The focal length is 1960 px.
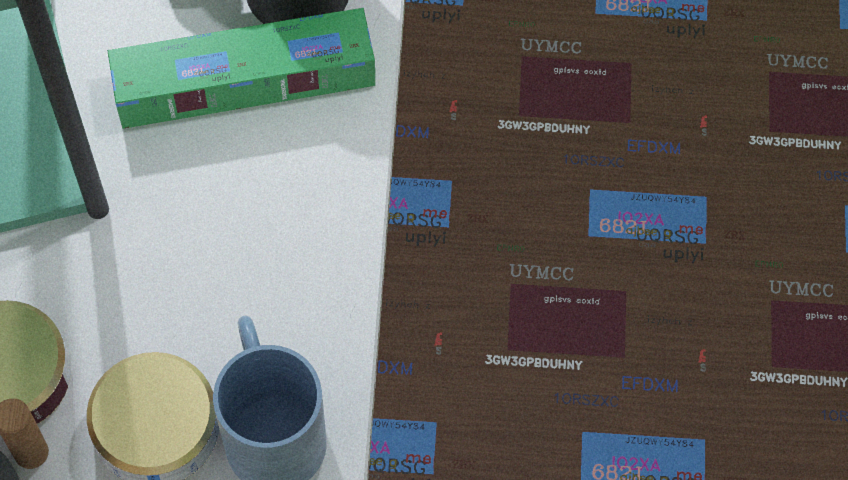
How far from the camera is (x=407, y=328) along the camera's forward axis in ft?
7.100

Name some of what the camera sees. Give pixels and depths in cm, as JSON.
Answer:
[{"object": "can", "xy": [153, 418], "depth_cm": 128.1}, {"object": "mug", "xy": [270, 411], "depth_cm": 131.7}]

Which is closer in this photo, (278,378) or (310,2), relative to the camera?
(278,378)

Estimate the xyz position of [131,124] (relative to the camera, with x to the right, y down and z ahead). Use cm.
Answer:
(-20.9, -8.3, 140.2)

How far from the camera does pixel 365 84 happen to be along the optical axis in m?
1.417

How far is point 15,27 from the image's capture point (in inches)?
56.03

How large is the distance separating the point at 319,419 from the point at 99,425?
153mm

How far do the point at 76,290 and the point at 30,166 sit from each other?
0.097 meters

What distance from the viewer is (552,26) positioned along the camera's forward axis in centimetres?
232.3

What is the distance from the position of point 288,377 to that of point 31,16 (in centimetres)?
30.1

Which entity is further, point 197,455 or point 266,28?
point 266,28

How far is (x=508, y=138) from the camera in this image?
2261 mm

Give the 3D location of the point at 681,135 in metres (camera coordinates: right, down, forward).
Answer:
(0.297, -0.121, 2.266)

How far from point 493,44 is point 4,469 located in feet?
3.864

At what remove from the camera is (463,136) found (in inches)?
89.04

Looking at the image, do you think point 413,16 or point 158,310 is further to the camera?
point 413,16

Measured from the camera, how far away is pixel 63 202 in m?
1.367

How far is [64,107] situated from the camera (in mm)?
1225
